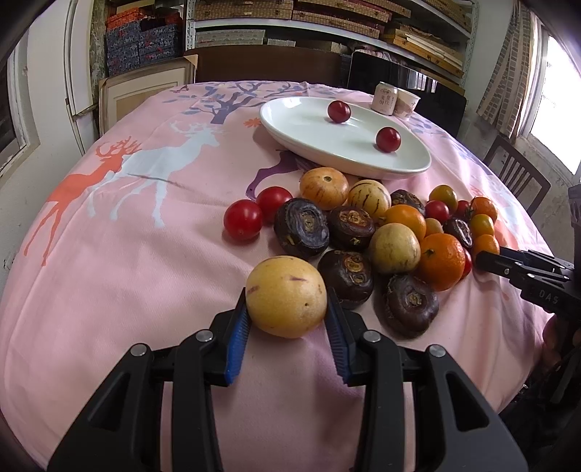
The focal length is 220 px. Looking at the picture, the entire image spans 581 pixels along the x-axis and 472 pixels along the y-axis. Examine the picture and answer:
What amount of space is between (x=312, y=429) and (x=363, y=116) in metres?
0.45

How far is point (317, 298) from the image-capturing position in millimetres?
96

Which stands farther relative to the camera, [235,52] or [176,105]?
[235,52]

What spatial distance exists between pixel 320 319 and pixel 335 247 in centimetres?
7.5

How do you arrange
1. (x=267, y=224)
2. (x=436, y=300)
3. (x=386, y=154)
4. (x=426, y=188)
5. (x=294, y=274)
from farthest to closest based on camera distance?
(x=386, y=154), (x=426, y=188), (x=267, y=224), (x=436, y=300), (x=294, y=274)

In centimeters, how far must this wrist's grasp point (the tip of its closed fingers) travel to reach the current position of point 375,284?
6.4

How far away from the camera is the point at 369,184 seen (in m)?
0.18

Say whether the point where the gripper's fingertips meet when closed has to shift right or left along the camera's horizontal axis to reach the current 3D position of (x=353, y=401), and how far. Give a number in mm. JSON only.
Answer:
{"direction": "right", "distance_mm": 34}

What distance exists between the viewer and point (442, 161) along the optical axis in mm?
334

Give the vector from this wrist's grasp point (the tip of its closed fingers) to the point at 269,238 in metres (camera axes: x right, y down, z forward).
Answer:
(-0.013, -0.035, 0.036)

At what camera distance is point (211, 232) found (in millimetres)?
161

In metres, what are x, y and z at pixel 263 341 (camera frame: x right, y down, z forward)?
(-0.013, 0.056, 0.112)

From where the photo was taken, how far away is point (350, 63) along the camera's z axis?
3.207ft

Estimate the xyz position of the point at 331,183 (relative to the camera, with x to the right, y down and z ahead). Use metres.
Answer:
(0.037, -0.046, 0.181)

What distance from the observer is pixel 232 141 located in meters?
0.27

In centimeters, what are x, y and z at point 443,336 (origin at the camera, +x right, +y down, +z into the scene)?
(10.2, 6.3, 10.9)

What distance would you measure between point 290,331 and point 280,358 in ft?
0.09

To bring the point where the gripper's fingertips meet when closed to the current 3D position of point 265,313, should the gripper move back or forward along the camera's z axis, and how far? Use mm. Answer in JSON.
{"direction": "back", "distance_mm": 39}

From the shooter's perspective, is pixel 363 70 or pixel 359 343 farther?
pixel 363 70

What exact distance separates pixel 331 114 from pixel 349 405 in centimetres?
38.8

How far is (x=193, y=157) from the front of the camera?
0.23 m

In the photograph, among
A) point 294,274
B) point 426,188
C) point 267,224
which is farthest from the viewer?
point 426,188

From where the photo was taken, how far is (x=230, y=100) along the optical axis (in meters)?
0.41

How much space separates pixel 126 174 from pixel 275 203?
0.19 metres

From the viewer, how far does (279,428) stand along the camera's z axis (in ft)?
0.26

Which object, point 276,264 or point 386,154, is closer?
point 276,264

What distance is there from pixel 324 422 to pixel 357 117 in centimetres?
43.6
